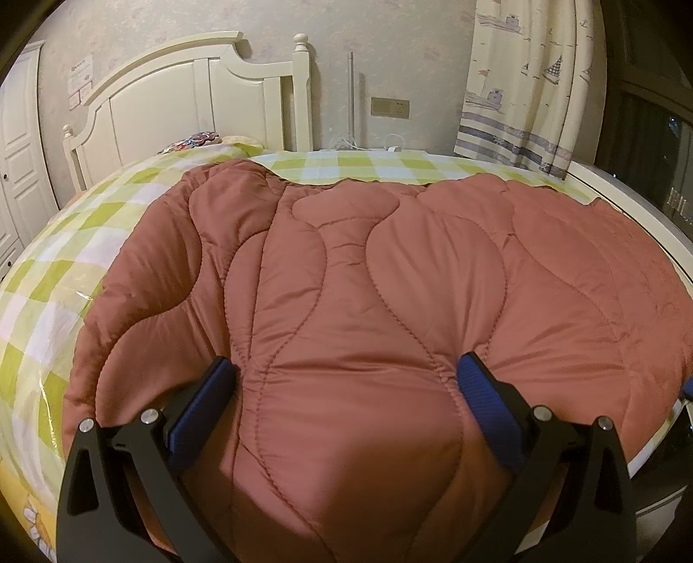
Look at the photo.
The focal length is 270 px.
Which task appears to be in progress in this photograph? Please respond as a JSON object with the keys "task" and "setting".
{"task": "handling or folding a piece of quilted fabric", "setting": "bedroom"}
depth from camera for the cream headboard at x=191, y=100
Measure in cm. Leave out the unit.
82.4
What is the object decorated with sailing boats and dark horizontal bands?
It is a curtain.
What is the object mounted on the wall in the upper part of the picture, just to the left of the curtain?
It is a wall plate that appears to hold electrical sockets or switches.
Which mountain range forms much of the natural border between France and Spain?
The Pyrenees form much of the natural border between France and Spain.
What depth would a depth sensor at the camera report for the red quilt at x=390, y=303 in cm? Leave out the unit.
12.0
